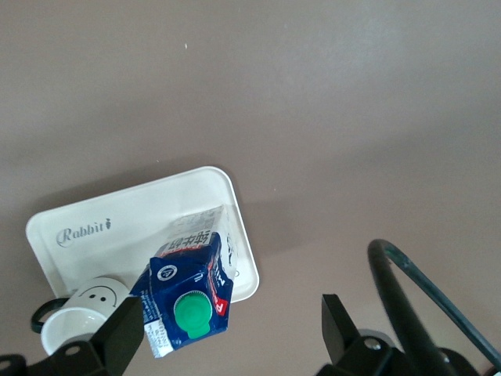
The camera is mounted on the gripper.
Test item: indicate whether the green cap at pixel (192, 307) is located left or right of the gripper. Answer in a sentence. To center on the green cap at pixel (192, 307), the arm must translate left.
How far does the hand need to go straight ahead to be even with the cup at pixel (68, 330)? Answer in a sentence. The approach depth from the fingertips to the cup at pixel (68, 330) is about 9 in.
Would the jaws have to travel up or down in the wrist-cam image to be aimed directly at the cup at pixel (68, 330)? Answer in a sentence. To point right at the cup at pixel (68, 330), the image-frame shift for the gripper is down.
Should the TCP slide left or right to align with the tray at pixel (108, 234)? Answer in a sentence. From the hand's current position, the tray at pixel (108, 234) is to the left.
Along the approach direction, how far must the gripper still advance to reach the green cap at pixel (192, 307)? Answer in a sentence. The remaining forward travel before the fingers are even with the green cap at pixel (192, 307) is 3 in.
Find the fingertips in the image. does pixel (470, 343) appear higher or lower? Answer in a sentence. Pixel (470, 343) is lower in the image.
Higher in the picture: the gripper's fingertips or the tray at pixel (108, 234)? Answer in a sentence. The tray at pixel (108, 234) is higher in the picture.
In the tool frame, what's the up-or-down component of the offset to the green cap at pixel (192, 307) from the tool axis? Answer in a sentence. In the gripper's frame, the green cap at pixel (192, 307) sits relative to its pointing line, up or down, at 2 in down.
